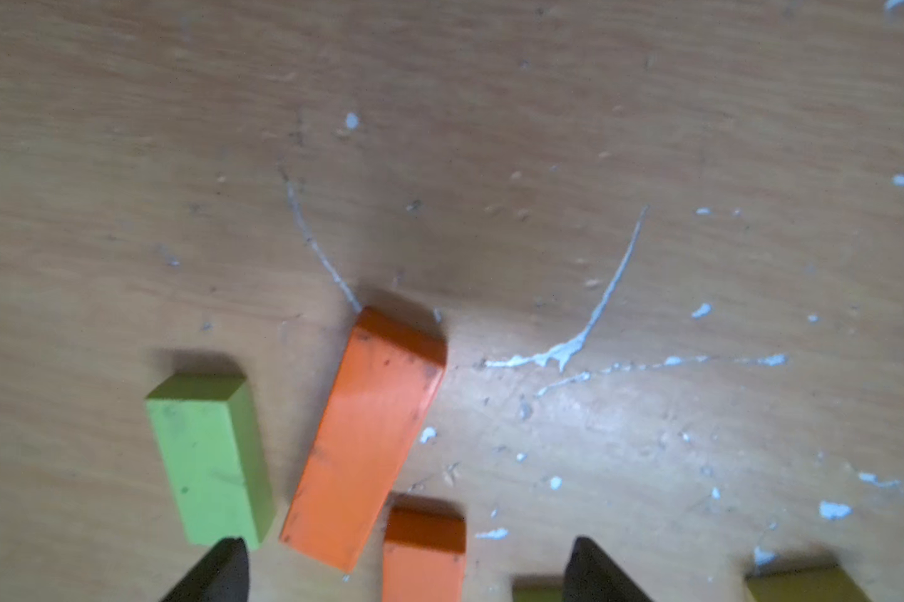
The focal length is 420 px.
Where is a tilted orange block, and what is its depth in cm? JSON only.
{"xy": [367, 437], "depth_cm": 13.0}
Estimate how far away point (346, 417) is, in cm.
12.8
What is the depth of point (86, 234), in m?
0.133
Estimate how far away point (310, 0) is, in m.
0.101
